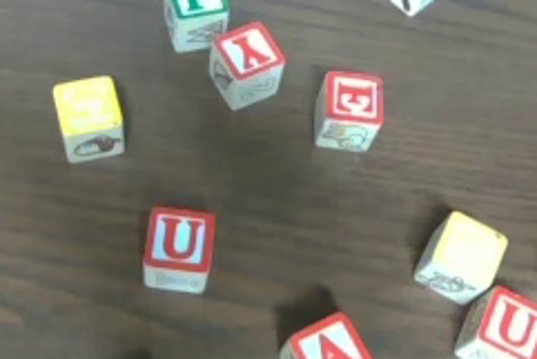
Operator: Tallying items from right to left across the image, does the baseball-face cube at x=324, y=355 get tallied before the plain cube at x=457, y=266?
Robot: no
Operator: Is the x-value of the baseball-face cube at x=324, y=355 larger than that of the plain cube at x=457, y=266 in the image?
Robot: no
